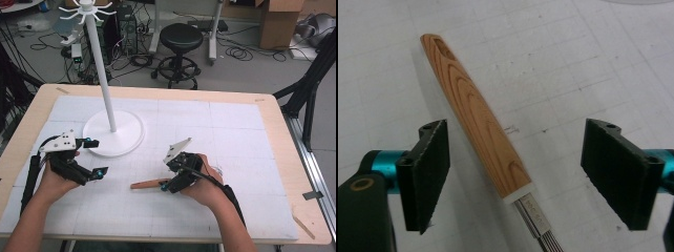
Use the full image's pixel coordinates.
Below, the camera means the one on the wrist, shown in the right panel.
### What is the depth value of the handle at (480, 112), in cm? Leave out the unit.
12.8

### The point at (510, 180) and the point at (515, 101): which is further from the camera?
point at (515, 101)

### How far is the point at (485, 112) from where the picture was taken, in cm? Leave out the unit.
12.9

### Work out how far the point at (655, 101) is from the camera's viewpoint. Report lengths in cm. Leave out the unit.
16.1

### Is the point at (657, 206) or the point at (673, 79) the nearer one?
point at (657, 206)

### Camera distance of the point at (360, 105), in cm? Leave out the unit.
14.6

